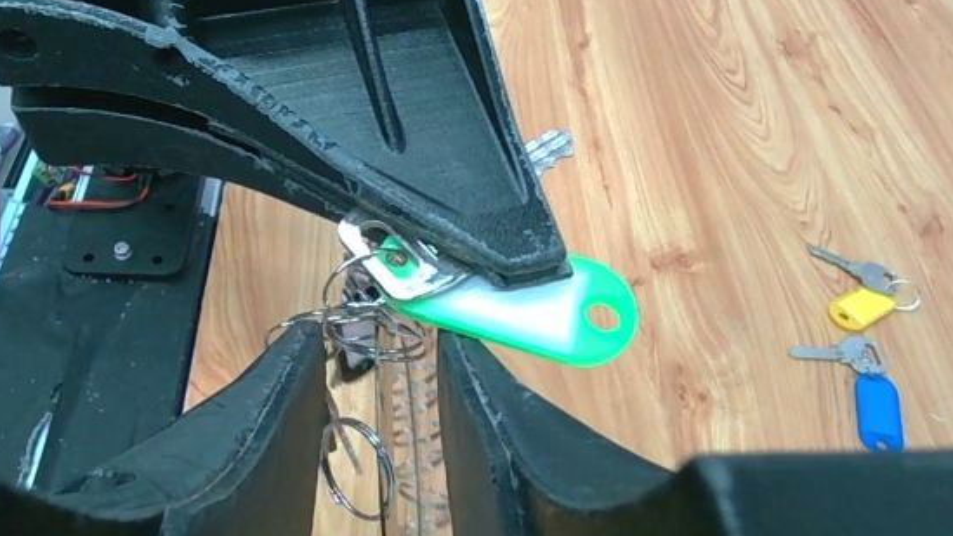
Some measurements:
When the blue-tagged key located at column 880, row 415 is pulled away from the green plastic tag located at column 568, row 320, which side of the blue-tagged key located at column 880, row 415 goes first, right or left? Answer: right
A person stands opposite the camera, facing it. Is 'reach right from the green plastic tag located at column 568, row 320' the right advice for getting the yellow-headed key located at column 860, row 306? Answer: no
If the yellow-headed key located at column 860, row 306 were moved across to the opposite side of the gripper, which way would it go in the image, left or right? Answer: left
